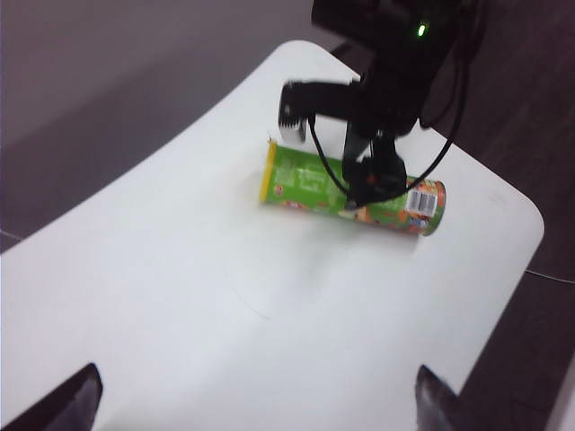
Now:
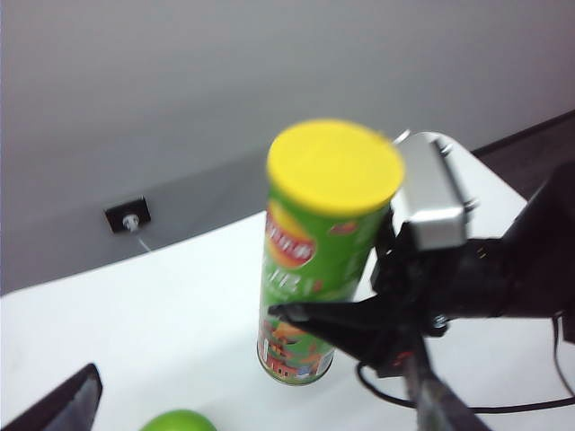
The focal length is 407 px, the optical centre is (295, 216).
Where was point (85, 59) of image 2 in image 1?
out of view
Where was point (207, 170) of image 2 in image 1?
[48, 125]
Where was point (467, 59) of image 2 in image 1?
out of view
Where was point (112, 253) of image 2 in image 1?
out of view
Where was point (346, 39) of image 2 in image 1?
out of view
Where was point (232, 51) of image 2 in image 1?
out of view
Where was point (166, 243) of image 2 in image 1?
[27, 219]
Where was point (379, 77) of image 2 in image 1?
out of view
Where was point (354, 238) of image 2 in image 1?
moved
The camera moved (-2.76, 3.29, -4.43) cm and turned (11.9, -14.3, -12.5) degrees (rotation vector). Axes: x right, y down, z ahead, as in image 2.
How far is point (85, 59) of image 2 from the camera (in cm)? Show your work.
Match in image 1: out of view, so can't triangulate
Depth by eye: about 62.8 cm
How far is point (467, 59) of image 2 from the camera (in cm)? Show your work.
Match in image 1: out of view, so can't triangulate
Depth by eye: about 114.8 cm
